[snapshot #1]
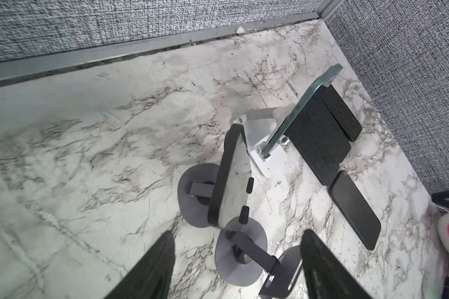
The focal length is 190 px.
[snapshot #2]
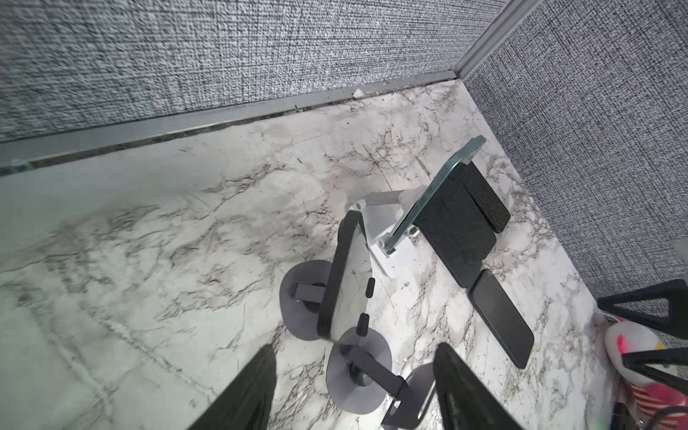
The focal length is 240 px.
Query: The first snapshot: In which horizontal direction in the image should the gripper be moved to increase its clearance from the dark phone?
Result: left
